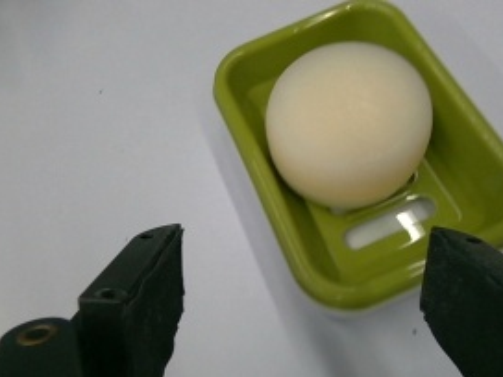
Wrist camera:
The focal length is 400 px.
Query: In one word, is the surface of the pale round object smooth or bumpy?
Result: Smooth
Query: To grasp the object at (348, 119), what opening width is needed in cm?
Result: ~6.5 centimeters
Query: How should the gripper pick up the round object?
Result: Close the fingers gently around its sides, since its rounded shape could slip or roll.
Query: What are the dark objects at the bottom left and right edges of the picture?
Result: The gripper's fingers
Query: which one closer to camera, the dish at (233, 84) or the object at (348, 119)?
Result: the object at (348, 119)
